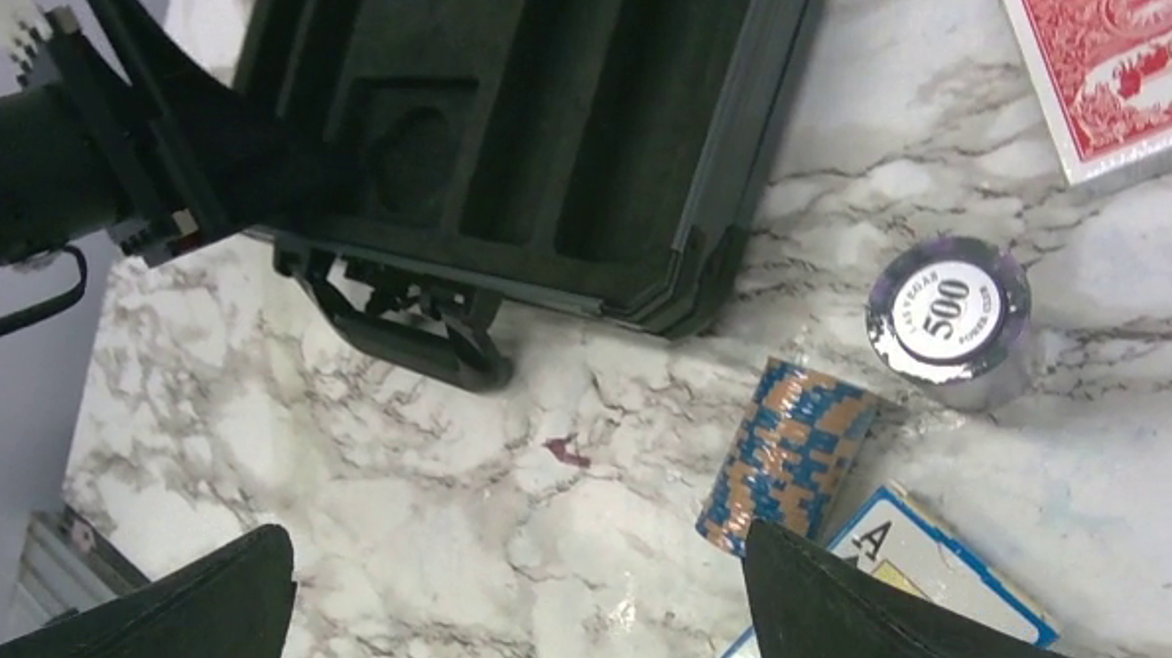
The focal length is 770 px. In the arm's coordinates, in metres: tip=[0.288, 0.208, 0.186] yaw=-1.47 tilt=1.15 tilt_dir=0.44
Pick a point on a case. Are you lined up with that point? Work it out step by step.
Case: pixel (562, 131)
Going straight down, the gripper lands at: (814, 554)
Error right in the image ≈ -0.067 m
Error up in the image ≈ 0.168 m
Image right, in the arm's axes = (cos(yaw), sin(yaw)) = (cos(-1.47), sin(-1.47)) = (0.101, -0.995)
Image up, in the arm's axes = (-sin(yaw), cos(yaw)) = (0.995, 0.101)
Move = error right * image right + error up * image up = -0.067 * (0.101, -0.995) + 0.168 * (0.995, 0.101) = (0.160, 0.084) m
Target = tip + move = (0.288, 0.208) + (0.160, 0.084) = (0.448, 0.292) m
Distance to move = sqrt(0.160^2 + 0.084^2) = 0.181 m
Lined up (within 0.02 m)? 0.181 >= 0.02, so no
